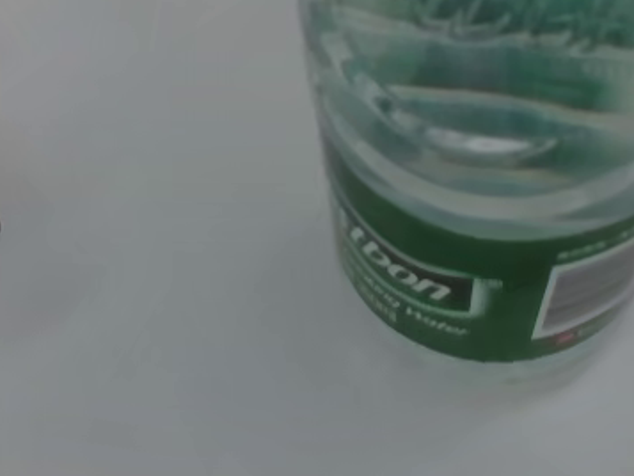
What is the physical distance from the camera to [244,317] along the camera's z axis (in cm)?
23.1

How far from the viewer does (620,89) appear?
124mm

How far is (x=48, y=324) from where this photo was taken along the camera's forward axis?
23.4 cm

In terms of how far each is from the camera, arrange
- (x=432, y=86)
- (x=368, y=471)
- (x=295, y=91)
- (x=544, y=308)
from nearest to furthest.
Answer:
(x=432, y=86) → (x=544, y=308) → (x=368, y=471) → (x=295, y=91)

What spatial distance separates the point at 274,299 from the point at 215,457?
3.6 cm

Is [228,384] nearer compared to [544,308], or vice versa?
[544,308]

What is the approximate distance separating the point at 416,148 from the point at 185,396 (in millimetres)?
109

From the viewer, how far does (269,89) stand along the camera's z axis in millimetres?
255

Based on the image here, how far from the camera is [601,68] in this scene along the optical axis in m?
0.122

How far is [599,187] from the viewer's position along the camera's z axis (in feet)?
0.451

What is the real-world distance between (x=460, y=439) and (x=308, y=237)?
0.182 feet

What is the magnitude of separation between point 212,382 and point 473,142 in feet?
0.368

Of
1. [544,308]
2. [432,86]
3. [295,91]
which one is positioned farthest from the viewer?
[295,91]

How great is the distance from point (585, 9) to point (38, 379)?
0.153 meters

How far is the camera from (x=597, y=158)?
5.22 inches

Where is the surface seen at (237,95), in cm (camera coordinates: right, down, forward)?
(-1.9, -3.4, 25.5)

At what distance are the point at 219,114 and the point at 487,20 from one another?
0.463ft

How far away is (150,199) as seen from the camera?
0.803 ft

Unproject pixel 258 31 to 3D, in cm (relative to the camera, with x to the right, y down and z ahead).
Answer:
(-1.4, -5.0, 26.2)

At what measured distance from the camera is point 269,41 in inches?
10.25

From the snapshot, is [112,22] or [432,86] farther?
[112,22]

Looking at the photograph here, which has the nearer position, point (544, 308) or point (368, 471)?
point (544, 308)

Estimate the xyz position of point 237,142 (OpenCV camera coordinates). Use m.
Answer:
(-0.019, -0.022, 0.249)
